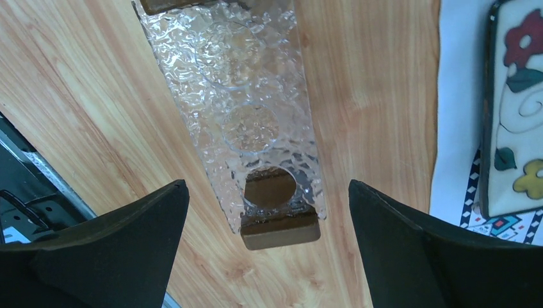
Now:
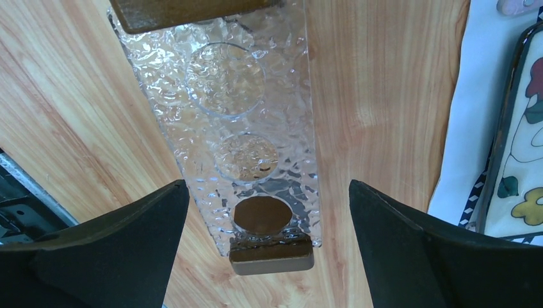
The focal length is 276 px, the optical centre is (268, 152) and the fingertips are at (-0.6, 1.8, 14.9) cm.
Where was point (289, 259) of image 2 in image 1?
[296, 229]
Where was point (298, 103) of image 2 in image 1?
[292, 73]
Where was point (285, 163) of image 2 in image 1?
[285, 131]
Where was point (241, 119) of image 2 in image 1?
[244, 90]
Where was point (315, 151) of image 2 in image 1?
[313, 128]
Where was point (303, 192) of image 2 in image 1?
[304, 160]
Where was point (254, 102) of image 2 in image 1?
[254, 73]
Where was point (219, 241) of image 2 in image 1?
[231, 216]
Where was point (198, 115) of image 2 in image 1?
[207, 89]
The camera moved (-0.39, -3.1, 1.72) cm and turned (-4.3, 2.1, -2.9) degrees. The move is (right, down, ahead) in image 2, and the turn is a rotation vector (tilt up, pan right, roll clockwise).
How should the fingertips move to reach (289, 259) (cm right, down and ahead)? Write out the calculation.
Match in image 1: (296, 229)
Lens distortion: small
With the camera's turn undone = (296, 229) rotated by (4.3, -2.1, 2.9) degrees = (282, 208)
Disparity in y = 208 - 259 = -51 px
Pixels from centre = 208 - 152 = 56 px
Depth = (focal length · move down - pixels from centre · move ahead) / disparity = (276 · (-3.1) - 56 · 1.72) / (-51) = (-855.6 - 96.32) / (-51) = -951.92 / (-51) = 18.7 cm
Right of the camera = (x - centre x) · depth / focal length = (289 - 268) · 18.7 / 276 = 1.4 cm
Down from the camera = (y - centre y) · depth / focal length = (259 - 152) · 18.7 / 276 = 7.2 cm
From the fingertips = (right, down, depth) - fingertips = (1.4, 7.2, 18.7) - (-0.6, 1.8, 14.9) = (2.0, 5.4, 3.8) cm
Between the fingers? no
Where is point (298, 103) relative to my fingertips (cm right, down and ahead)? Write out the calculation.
Match in image 1: (292, 73)
Lens distortion: small
With the camera's turn undone = (292, 73) rotated by (4.3, -2.1, 2.9) degrees = (287, 51)
Disparity in y = 51 - 103 = -52 px
Pixels from centre = 51 - 152 = -101 px
Depth = (focal length · move down - pixels from centre · move ahead) / disparity = (276 · (-3.1) - (-101) · 1.72) / (-52) = (-855.6 - (-173.72)) / (-52) = -681.88 / (-52) = 13.1 cm
Right of the camera = (x - centre x) · depth / focal length = (298 - 268) · 13.1 / 276 = 1.4 cm
Down from the camera = (y - centre y) · depth / focal length = (103 - 152) · 13.1 / 276 = -2.3 cm
From the fingertips = (right, down, depth) - fingertips = (1.4, -2.3, 13.1) - (-0.6, 1.8, 14.9) = (2.0, -4.1, -1.8) cm
Between the fingers? no
